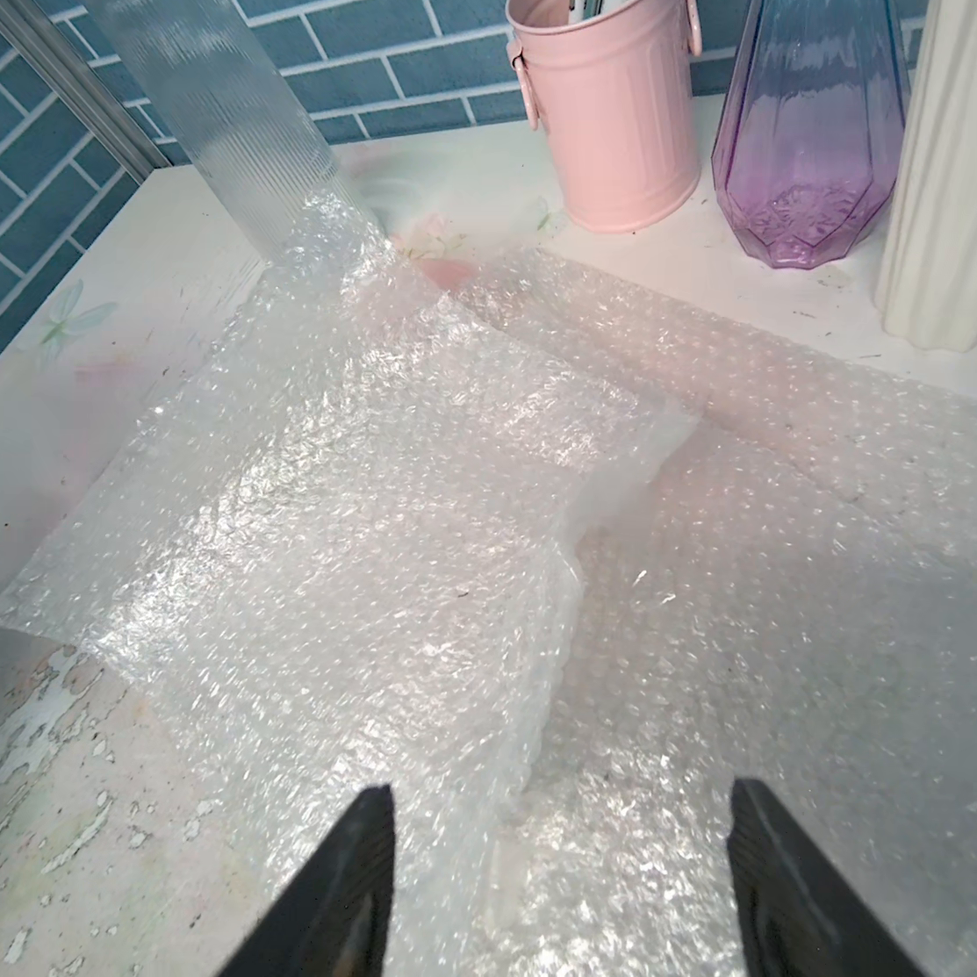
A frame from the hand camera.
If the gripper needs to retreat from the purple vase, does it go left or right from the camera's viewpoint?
Left.
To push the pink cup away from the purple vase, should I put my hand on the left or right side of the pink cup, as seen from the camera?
Right.
